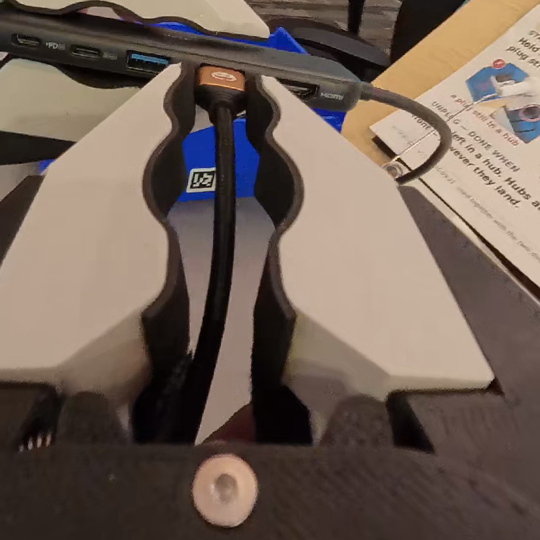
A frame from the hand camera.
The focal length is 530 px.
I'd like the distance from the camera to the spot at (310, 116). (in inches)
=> Around 4.3 inches
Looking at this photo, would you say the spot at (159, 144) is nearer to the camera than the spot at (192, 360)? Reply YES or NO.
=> YES
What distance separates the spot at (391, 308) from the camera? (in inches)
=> Around 3.0 inches
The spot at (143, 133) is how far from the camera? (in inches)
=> Around 3.9 inches
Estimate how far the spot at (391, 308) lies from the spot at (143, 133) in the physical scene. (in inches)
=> Around 2.2 inches
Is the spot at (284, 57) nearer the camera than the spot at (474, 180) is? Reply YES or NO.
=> YES
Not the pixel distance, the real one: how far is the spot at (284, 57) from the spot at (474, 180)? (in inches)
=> Around 6.1 inches
